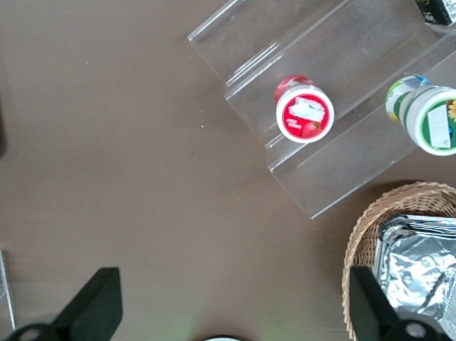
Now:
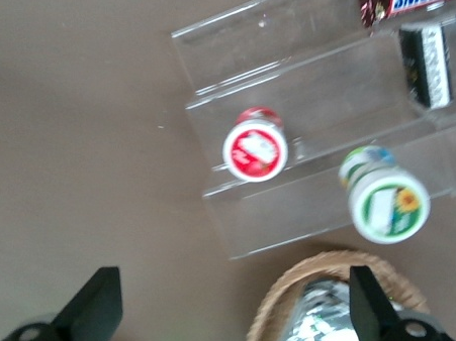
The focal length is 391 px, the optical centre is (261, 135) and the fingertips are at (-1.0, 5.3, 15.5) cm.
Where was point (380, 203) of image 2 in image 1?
[436, 121]
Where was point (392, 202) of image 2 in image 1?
[447, 116]
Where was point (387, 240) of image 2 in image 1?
[453, 152]
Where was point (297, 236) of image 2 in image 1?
[364, 180]
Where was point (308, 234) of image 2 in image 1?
[374, 175]
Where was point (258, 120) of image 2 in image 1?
[297, 86]
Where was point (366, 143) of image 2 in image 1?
[400, 77]
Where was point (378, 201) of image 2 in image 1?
[433, 120]
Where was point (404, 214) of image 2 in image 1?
out of view
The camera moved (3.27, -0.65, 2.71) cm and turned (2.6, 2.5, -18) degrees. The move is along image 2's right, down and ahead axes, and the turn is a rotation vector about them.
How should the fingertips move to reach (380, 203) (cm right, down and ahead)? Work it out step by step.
In image 1: (436, 121)
Lens distortion: small
With the camera's turn undone = (436, 121) rotated by (-2.6, -2.5, 18) degrees = (410, 190)
Disparity in x = 410 - 380 = 30 px
Pixels from centre = 410 - 261 = 149 px
Depth = (focal length * move right - pixels from centre * move ahead) / disparity = (391 * 3.27 - 149 * 2.71) / 30 = (1278.57 - 403.79) / 30 = 874.78 / 30 = 29.2 cm
Right of the camera = (x - centre x) * depth / focal length = (380 - 261) * 29.2 / 391 = 8.9 cm
Down from the camera = (y - centre y) * depth / focal length = (203 - 135) * 29.2 / 391 = 5.1 cm
Offset = (right, down, depth) - fingertips = (8.9, 5.1, 29.2) - (-1.0, 5.3, 15.5) = (9.9, -0.2, 13.7) cm
Between the fingers? no
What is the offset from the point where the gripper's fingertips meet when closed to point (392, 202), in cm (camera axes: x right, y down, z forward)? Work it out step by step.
In image 1: (447, 116)
Lens distortion: small
With the camera's turn undone = (447, 116) rotated by (-2.6, -2.5, 18) degrees = (421, 188)
Disparity in x = 421 - 392 = 29 px
Pixels from centre = 421 - 261 = 160 px
Depth = (focal length * move right - pixels from centre * move ahead) / disparity = (391 * 3.27 - 160 * 2.71) / 29 = (1278.57 - 433.6) / 29 = 844.97 / 29 = 29.1 cm
Right of the camera = (x - centre x) * depth / focal length = (392 - 261) * 29.1 / 391 = 9.7 cm
Down from the camera = (y - centre y) * depth / focal length = (202 - 135) * 29.1 / 391 = 5.0 cm
Offset = (right, down, depth) - fingertips = (9.7, 5.0, 29.1) - (-1.0, 5.3, 15.5) = (10.7, -0.3, 13.6) cm
Between the fingers? no
